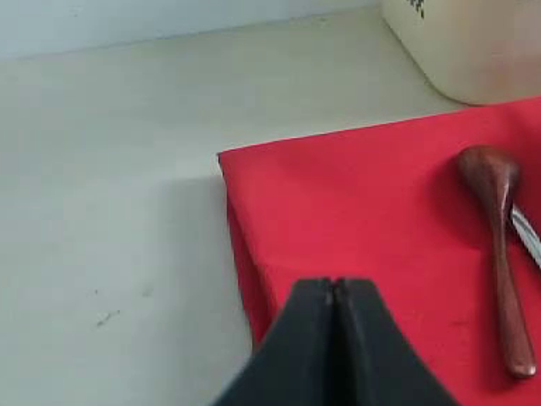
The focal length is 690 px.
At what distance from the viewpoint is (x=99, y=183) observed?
487mm

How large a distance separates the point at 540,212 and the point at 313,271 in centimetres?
14.5

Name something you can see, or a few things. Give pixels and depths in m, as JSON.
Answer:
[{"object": "red cloth", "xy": [378, 219], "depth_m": 0.414}]

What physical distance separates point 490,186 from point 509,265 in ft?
0.19

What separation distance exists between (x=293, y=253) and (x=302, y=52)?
28.3 cm

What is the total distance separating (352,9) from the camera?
688 mm

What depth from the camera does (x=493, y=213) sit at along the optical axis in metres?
0.40

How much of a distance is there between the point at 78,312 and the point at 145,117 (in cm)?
20.2

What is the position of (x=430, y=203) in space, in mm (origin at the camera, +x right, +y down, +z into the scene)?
(99, 1, 423)

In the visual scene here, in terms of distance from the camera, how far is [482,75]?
19.71 inches

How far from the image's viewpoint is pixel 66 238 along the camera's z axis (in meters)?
0.44

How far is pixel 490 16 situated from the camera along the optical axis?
46.4 cm

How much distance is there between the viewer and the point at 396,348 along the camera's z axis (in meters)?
0.09

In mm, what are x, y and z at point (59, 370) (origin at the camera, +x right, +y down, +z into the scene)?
(-103, 81, 364)

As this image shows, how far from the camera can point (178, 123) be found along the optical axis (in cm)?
54.2

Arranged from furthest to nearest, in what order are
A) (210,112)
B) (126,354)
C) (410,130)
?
1. (210,112)
2. (410,130)
3. (126,354)

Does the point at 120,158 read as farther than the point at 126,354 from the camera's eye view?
Yes
